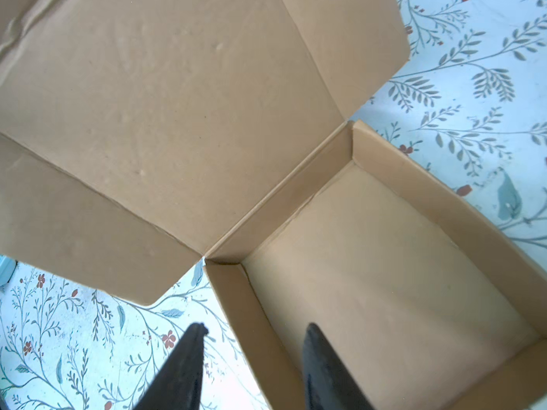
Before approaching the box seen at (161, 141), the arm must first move 4 cm left and 5 cm up.
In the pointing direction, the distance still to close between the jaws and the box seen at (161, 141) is 7 cm.
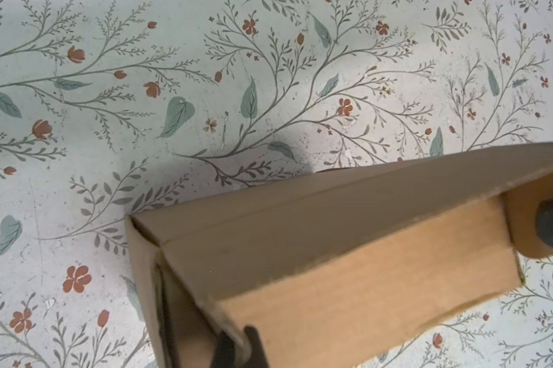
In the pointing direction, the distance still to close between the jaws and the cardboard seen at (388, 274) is 4 cm.
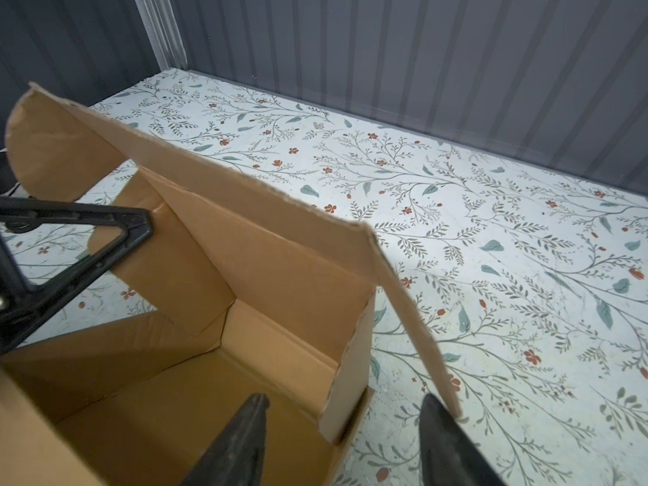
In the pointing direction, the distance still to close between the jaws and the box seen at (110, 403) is 6 cm.
